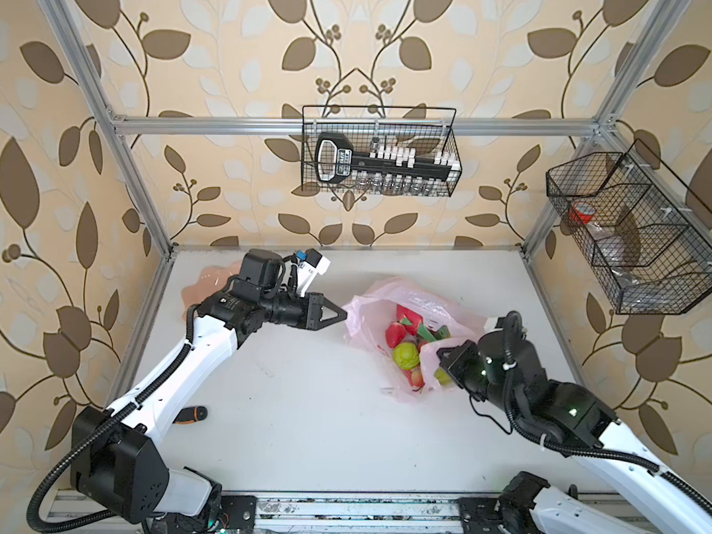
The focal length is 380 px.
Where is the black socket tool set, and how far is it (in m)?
(423, 175), 0.866 m
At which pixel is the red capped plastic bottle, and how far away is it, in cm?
(578, 209), 88.7 cm
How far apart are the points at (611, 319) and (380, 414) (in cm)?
60.6
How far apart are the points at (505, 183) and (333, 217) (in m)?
0.499
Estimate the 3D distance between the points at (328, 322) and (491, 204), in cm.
71.9
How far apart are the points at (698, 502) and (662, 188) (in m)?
0.611
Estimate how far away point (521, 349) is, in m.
0.504
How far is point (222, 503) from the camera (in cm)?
69.1
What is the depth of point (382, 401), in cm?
90.4
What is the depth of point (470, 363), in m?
0.625
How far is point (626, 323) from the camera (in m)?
0.876
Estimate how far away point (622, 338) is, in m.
0.892
